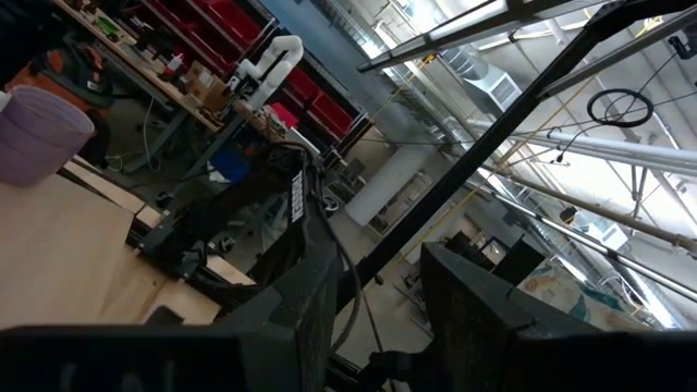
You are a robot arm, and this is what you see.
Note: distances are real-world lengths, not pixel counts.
- dist the spot at (x=54, y=52) to the spot at (x=175, y=121): 98 cm.
- d_depth(the spot at (x=54, y=52), the spot at (x=294, y=276)): 215 cm.
- camera depth of the spot at (x=175, y=121): 312 cm.
- point-to-point distance the spot at (x=635, y=123)–the spot at (x=661, y=82): 60 cm.
- the spot at (x=635, y=123) camera range: 212 cm.
- farther from viewpoint the spot at (x=661, y=82) vs the spot at (x=166, y=53): The spot at (x=166, y=53).
- true distance the spot at (x=294, y=276) to the spot at (x=166, y=53): 326 cm.
